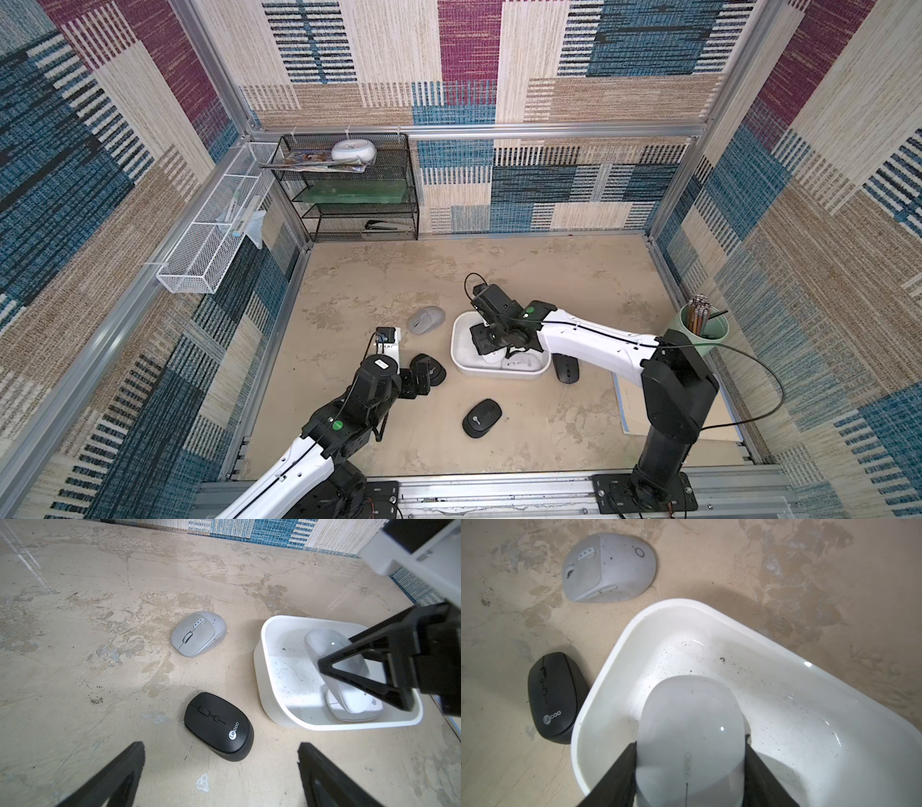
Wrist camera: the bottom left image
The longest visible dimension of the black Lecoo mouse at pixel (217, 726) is 9 centimetres.
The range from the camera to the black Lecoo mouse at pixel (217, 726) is 20 centimetres.
